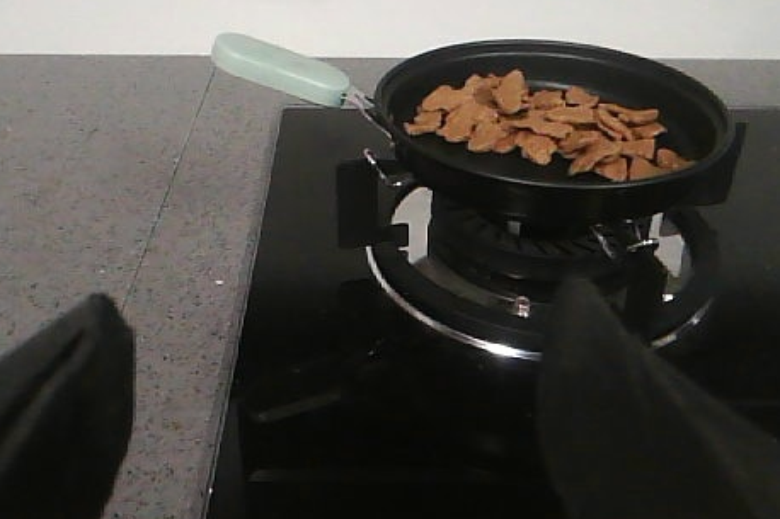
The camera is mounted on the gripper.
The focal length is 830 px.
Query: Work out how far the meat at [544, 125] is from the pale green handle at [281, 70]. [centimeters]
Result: 13.1cm.
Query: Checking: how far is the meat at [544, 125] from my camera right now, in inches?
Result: 16.0in.
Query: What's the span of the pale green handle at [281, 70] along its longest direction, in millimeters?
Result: 64mm.
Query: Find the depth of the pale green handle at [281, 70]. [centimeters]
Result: 37.3cm.
